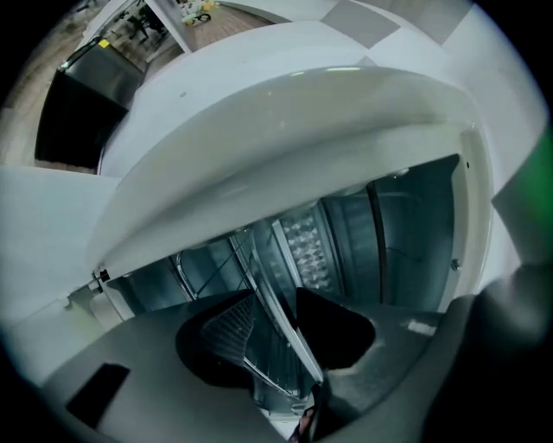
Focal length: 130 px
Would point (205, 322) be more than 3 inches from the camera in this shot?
No
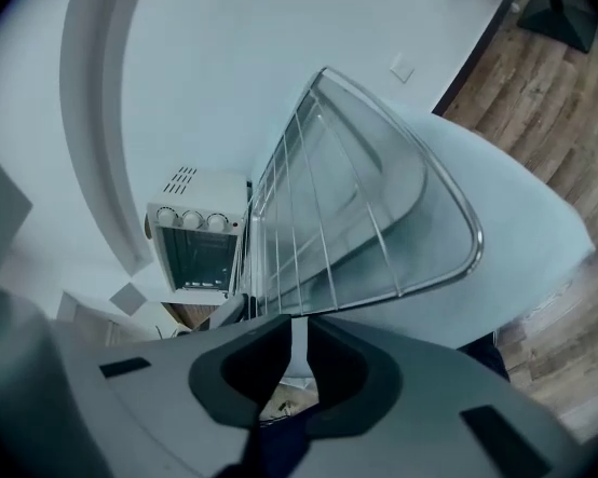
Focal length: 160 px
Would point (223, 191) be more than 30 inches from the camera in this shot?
No
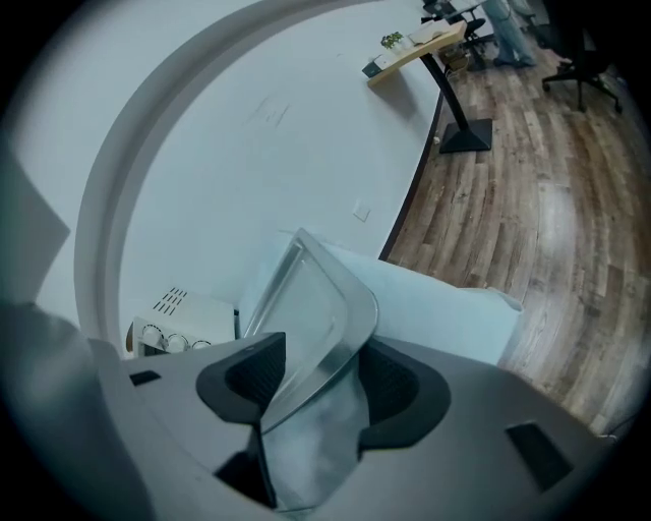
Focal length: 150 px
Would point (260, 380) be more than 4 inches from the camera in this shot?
No
